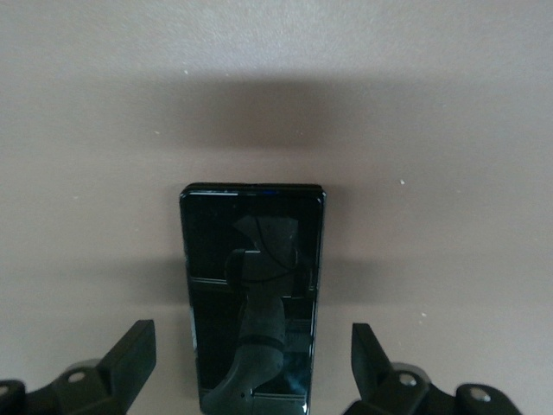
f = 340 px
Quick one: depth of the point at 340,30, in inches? 5.6in
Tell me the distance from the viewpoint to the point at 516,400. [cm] 22.9cm
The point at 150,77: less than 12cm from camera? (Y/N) N
